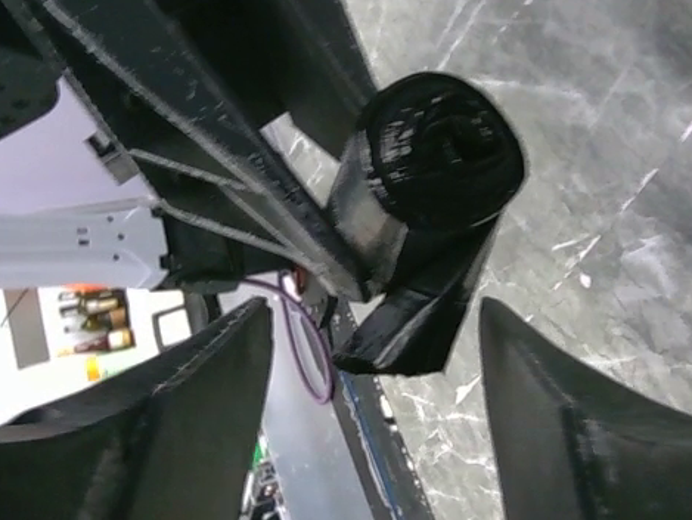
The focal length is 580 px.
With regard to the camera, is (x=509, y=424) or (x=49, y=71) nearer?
(x=509, y=424)

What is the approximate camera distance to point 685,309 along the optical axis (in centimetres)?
20.4

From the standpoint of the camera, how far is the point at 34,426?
0.236 ft

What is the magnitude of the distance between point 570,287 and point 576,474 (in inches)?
8.13

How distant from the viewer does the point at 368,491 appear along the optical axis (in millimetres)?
540

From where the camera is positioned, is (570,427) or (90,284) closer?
(570,427)

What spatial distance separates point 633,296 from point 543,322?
6.0 cm

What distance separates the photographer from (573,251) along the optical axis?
25.2cm

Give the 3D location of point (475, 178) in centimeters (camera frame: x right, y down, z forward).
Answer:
(2.1, -1.3, 9.1)

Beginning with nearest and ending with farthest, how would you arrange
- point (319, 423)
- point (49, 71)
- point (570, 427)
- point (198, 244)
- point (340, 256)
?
point (570, 427) → point (340, 256) → point (49, 71) → point (198, 244) → point (319, 423)

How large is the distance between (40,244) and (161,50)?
15.51 inches

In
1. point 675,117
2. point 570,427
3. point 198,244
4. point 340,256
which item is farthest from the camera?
point 198,244

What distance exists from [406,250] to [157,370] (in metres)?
0.047

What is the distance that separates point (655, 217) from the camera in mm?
209

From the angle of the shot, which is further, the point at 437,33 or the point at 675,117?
the point at 437,33

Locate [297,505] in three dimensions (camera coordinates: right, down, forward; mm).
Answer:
(-66, 341, 827)

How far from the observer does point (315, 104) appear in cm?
16.4

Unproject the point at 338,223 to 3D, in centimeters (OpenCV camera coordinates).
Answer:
(-0.2, -0.8, 13.4)

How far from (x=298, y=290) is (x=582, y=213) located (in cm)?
40.1

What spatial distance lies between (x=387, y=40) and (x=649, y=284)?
0.798 feet

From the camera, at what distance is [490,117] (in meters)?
0.092

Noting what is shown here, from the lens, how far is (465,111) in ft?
0.303

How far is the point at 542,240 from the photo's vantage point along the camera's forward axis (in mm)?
271
